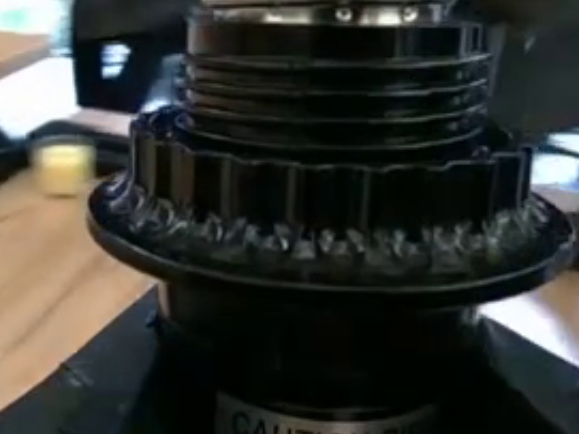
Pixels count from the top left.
The spot at (475, 165) appears at a camera distance of 74 mm.
Along the camera's viewing axis, the spot at (210, 204) is 74 mm out.
Seen from the camera, the spot at (325, 242) lies at a depth of 72 mm.
Seen from the camera, the spot at (513, 430) lies at a depth of 70 mm.
